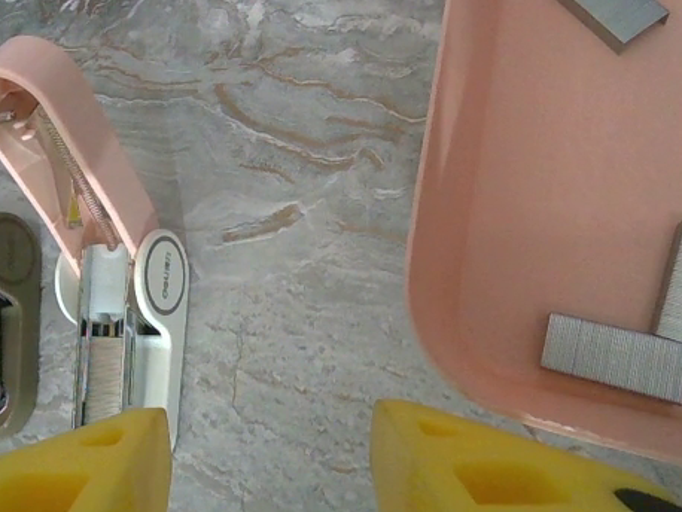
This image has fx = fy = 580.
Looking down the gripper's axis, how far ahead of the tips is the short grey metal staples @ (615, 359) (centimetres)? 2.6 cm.
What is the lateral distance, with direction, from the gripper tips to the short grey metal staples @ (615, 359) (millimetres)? Right 72 mm.
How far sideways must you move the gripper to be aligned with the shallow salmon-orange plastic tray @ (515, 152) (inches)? Right 2.4 in.
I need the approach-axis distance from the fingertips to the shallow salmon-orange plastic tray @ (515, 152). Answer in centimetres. 6.7 cm.
